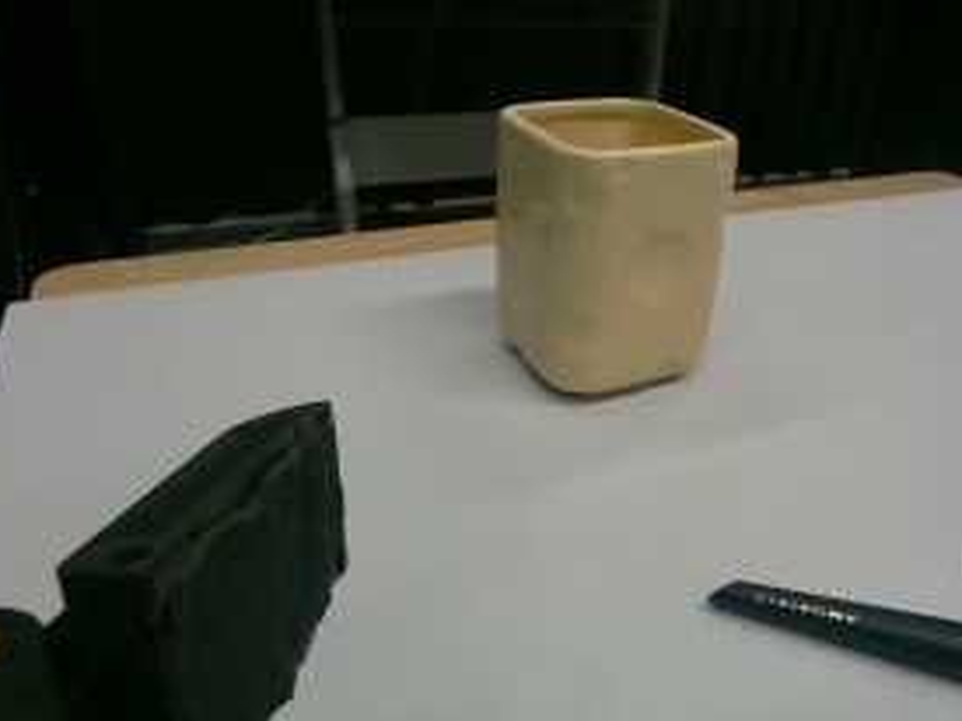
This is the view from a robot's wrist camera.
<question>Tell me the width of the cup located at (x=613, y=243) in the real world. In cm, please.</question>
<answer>10 centimetres</answer>
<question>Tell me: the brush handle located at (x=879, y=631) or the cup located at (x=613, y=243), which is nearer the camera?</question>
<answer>The brush handle</answer>
